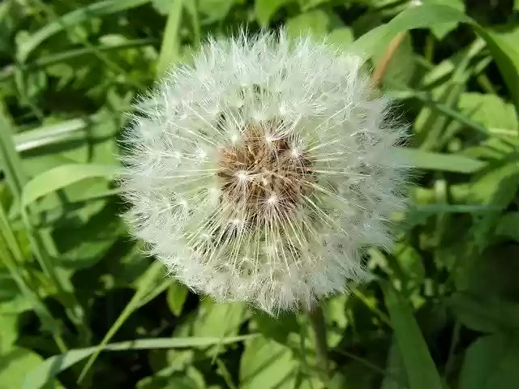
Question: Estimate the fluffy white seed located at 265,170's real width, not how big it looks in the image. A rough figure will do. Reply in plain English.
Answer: I'd put it at 44 mm.

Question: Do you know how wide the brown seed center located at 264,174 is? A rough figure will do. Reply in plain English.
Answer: 15 mm, roughly.

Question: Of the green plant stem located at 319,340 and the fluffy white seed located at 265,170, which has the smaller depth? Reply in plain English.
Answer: Going with the fluffy white seed.

